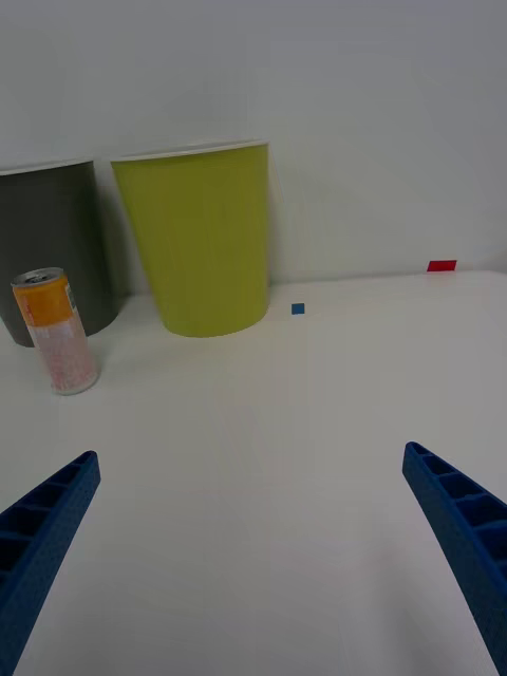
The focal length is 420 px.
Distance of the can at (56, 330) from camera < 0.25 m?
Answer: no
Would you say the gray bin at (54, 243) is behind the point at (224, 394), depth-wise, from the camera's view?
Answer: yes
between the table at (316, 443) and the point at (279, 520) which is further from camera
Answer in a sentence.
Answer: Of the table at (316, 443) and the point at (279, 520), the one farther from the camera is the table at (316, 443).
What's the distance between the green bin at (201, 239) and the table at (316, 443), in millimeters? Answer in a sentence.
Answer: The green bin at (201, 239) and the table at (316, 443) are 265 mm apart.
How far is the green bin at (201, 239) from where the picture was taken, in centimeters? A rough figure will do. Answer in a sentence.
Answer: From the viewpoint of this photo, the green bin at (201, 239) is 48 cm away.
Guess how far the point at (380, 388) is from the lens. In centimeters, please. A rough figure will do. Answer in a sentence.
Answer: Measured from the camera, the point at (380, 388) is 42 cm away.
